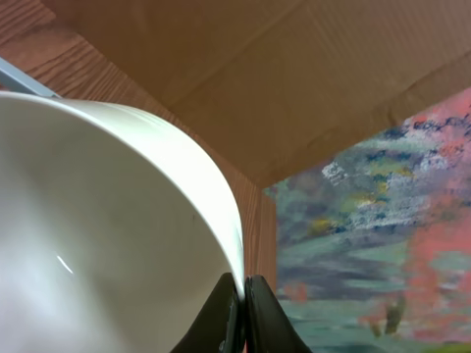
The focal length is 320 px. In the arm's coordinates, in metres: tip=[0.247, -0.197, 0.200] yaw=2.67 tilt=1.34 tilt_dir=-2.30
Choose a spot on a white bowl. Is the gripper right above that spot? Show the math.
White bowl: pixel (85, 229)
Spot straight below the gripper: (113, 343)
Offset right in the image: about -0.029 m
Offset up in the image: about 0.039 m
Image right, in the arm's axes = (cos(yaw), sin(yaw)) = (cos(2.67), sin(2.67)) = (-0.891, 0.454)
Image up, in the arm's axes = (-sin(yaw), cos(yaw)) = (-0.454, -0.891)
Move = offset right * image right + offset up * image up = -0.029 * (-0.891, 0.454) + 0.039 * (-0.454, -0.891) = (0.008, -0.048) m
Goal = tip + move = (0.247, -0.197) + (0.008, -0.048) = (0.255, -0.245) m
Length of the move = sqrt(0.008^2 + (-0.048)^2) = 0.049 m
Lined up (within 0.02 m)? 0.049 >= 0.02, so no
